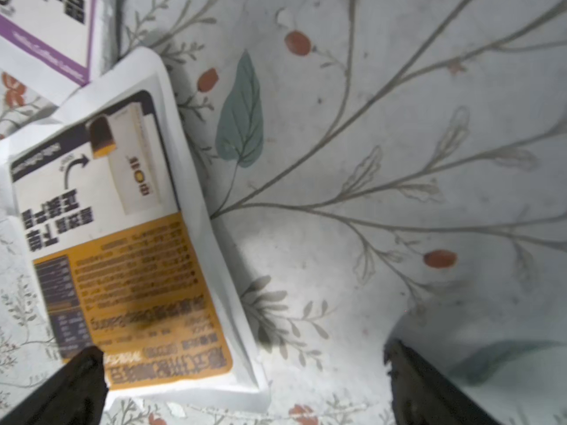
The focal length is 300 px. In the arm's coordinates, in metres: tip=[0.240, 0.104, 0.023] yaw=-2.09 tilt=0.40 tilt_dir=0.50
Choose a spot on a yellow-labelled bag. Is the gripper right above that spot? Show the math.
Yellow-labelled bag: pixel (123, 255)
Spot straight below the gripper: (272, 318)
Offset right in the picture: about -0.052 m
Offset up in the picture: about 0.024 m
Picture right, in the arm's axes = (cos(yaw), sin(yaw)) = (cos(-2.09), sin(-2.09)) = (-0.496, -0.868)
Picture up, in the arm's axes = (-sin(yaw), cos(yaw)) = (0.868, -0.496)
Move = offset right * picture right + offset up * picture up = -0.052 * (-0.496, -0.868) + 0.024 * (0.868, -0.496) = (0.047, 0.033) m
New position = tip + move = (0.240, 0.104) + (0.047, 0.033) = (0.287, 0.137) m
Distance to move = sqrt(0.047^2 + 0.033^2) = 0.057 m
Lined up (within 0.02 m)? 0.057 >= 0.02, so no
